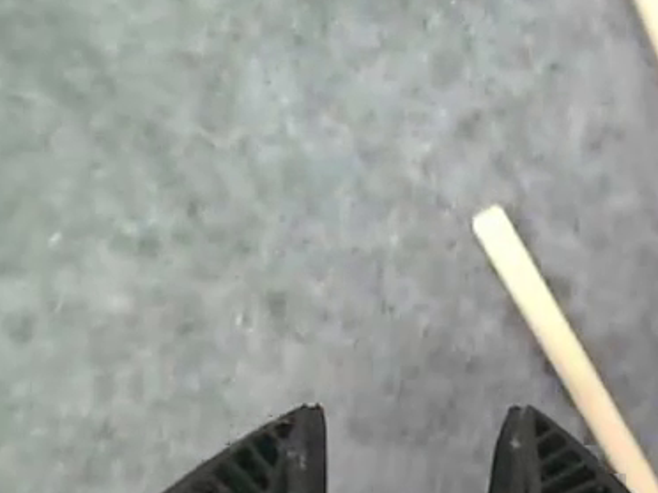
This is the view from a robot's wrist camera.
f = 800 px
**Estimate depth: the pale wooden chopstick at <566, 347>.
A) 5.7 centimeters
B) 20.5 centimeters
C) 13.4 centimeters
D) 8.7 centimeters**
C) 13.4 centimeters

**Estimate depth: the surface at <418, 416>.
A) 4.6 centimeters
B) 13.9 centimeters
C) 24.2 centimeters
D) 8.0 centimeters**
B) 13.9 centimeters

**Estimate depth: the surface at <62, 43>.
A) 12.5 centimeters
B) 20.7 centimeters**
A) 12.5 centimeters

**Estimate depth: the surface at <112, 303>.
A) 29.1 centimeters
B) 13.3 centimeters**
B) 13.3 centimeters

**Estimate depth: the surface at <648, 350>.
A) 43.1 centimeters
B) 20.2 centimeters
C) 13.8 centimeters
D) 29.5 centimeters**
C) 13.8 centimeters

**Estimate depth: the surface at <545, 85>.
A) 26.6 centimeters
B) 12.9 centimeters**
B) 12.9 centimeters

